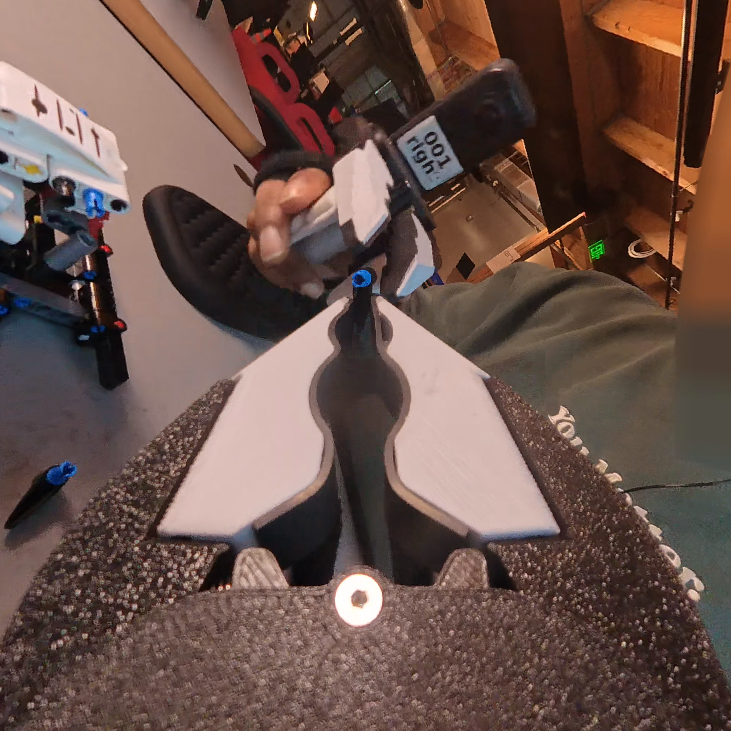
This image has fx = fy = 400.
Which of pixel (116, 356) or the black blue-tipped pin located at (359, 281) is the shorter distance from the camera?

In the depth comparison of pixel (116, 356) and the black blue-tipped pin located at (359, 281), the closer one is the black blue-tipped pin located at (359, 281).

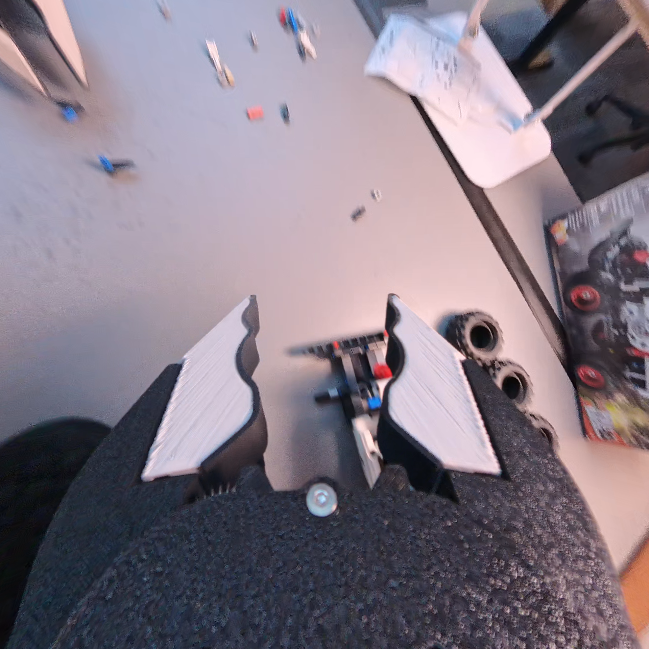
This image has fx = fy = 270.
Which of pixel (507, 66) or pixel (275, 72) is the shorter distance from the camera?

In the depth comparison of pixel (507, 66) and pixel (275, 72), the closer one is pixel (275, 72).

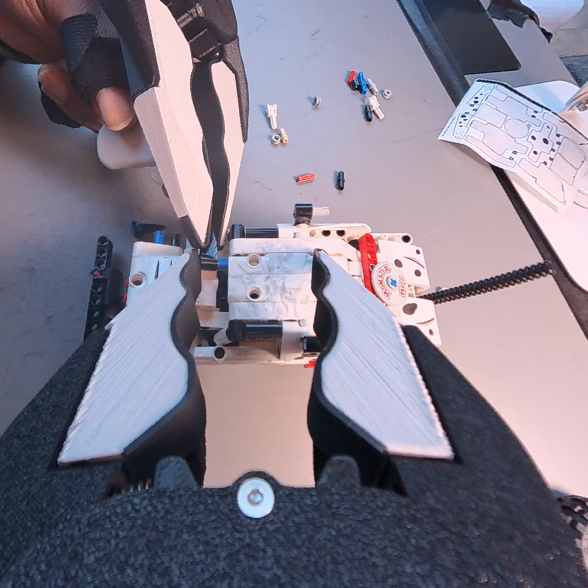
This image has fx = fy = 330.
Which of the sticker sheet located at (513, 130) or the black ribbed hose located at (492, 281) is the shorter distance from the camera?

In the depth comparison of the sticker sheet located at (513, 130) and the black ribbed hose located at (492, 281), the closer one is the black ribbed hose.

